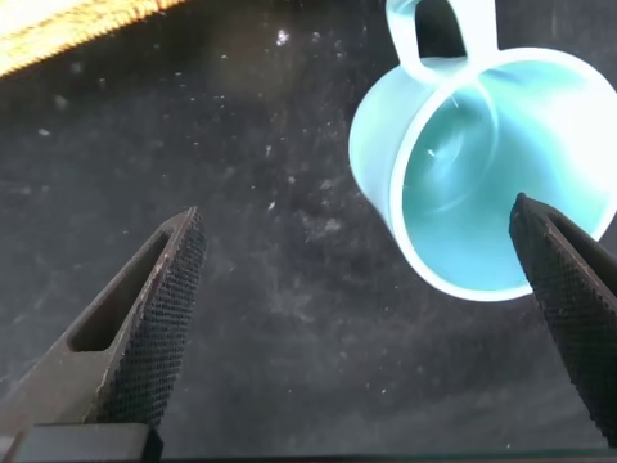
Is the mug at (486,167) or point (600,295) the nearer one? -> The closer one is point (600,295).
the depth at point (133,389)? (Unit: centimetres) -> The camera is 8 centimetres from point (133,389).
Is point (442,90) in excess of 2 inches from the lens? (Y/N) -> Y
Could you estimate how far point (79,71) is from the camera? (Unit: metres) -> It's roughly 0.18 metres from the lens.
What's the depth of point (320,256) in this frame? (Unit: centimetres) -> Roughly 23 centimetres from the viewpoint.
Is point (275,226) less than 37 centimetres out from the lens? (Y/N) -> Y
